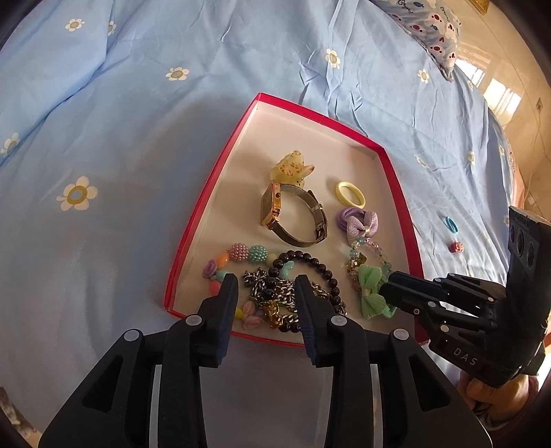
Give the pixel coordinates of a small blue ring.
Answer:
[451, 224]

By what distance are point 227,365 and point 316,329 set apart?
0.076 m

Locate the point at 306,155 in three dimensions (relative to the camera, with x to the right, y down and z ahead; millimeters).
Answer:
(50, -86, 244)

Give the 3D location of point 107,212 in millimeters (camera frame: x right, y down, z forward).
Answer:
(-143, -13, 154)

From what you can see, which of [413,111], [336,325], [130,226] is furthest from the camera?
[413,111]

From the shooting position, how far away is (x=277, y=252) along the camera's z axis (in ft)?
0.525

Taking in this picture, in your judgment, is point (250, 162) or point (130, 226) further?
point (250, 162)

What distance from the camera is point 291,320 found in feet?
0.427

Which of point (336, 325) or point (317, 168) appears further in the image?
point (317, 168)

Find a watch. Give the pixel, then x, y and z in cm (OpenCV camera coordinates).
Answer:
(293, 216), at (2.4, -0.9, 18.5)

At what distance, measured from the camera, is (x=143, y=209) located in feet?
0.541

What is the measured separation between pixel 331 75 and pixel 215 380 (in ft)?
1.694

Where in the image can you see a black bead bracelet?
(323,272)

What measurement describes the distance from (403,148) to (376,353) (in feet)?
1.647

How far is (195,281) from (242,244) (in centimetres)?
4.1

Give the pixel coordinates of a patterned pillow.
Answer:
(437, 27)

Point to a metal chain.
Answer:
[282, 289]

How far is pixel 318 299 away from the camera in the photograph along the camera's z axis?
9.2cm

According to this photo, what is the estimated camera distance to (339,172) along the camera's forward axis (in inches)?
9.76

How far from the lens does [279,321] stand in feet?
0.407

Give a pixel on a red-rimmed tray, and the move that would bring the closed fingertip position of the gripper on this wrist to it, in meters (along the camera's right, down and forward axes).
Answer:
(193, 241), offset (-0.047, -0.025, 0.003)

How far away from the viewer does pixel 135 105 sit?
0.247 m

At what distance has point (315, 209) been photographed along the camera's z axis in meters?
0.193
